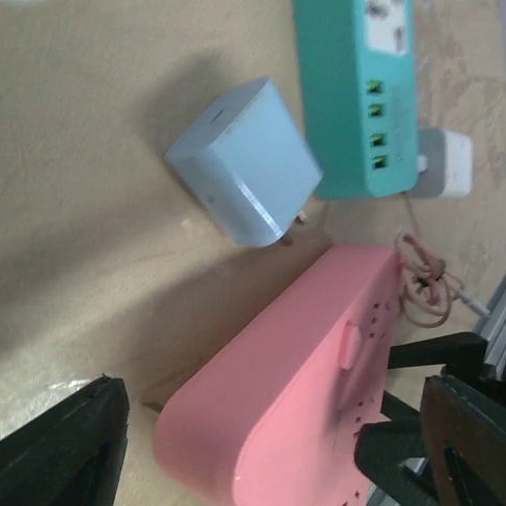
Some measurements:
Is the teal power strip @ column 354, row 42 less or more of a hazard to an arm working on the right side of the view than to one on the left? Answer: more
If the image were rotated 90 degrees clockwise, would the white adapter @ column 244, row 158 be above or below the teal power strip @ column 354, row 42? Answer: above
